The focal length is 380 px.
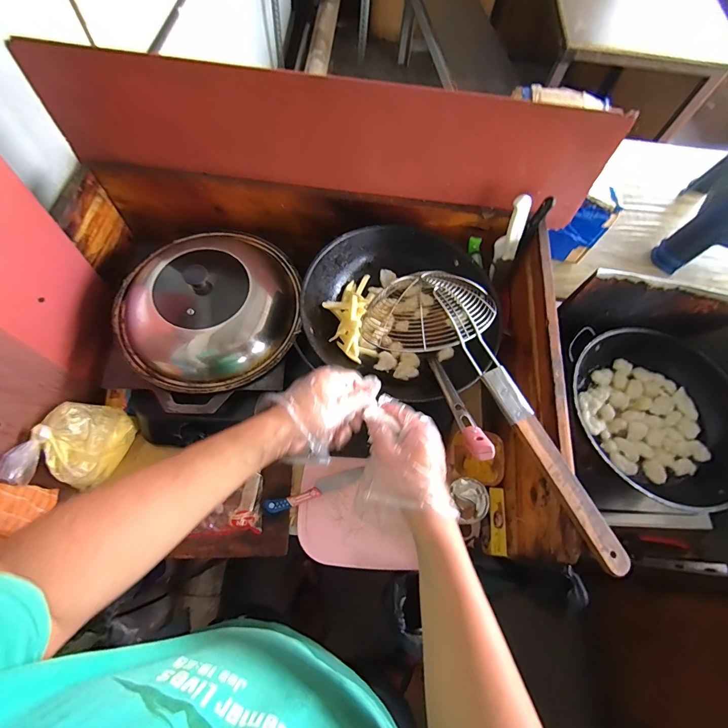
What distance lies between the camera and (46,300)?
0.609 meters

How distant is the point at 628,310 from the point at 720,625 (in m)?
0.784

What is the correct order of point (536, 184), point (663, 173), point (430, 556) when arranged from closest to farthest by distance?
point (430, 556), point (536, 184), point (663, 173)

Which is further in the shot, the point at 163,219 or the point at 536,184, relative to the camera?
the point at 163,219

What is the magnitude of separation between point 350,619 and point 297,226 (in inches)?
47.04

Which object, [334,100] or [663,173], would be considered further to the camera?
[663,173]

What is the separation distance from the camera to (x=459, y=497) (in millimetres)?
655

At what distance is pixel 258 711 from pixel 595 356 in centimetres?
73.4

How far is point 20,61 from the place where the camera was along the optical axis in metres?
0.559

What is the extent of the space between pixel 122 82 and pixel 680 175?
146.8 centimetres

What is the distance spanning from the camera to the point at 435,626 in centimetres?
35.6

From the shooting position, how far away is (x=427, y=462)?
15.34 inches

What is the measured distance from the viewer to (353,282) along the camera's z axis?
0.729 m

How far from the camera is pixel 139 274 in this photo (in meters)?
0.699

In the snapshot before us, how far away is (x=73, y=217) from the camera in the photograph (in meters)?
0.664

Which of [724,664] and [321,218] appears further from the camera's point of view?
[724,664]

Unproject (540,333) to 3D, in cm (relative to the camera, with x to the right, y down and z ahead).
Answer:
(29.0, -5.0, 63.4)

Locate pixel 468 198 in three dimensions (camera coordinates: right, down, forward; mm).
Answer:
(189, -299, 695)

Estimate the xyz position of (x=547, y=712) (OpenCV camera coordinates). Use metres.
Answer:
(0.631, 1.196, 1.321)

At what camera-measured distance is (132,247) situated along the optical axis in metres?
0.838

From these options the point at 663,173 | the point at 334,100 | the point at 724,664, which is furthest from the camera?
the point at 663,173

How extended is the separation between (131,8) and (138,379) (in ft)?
3.112

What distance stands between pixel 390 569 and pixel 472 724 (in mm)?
375
